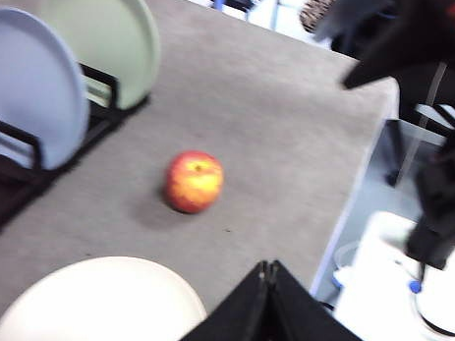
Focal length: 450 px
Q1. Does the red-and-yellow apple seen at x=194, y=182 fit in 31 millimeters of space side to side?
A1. no

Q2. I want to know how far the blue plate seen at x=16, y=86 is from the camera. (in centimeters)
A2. Roughly 56.7 centimeters.

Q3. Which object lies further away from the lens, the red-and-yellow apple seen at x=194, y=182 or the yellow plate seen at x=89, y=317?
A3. That would be the red-and-yellow apple.

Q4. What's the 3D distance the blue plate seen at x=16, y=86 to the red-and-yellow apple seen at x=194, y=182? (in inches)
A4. roughly 10.2 inches

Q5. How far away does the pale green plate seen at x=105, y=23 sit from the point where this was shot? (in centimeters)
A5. It's 65.2 centimeters away.

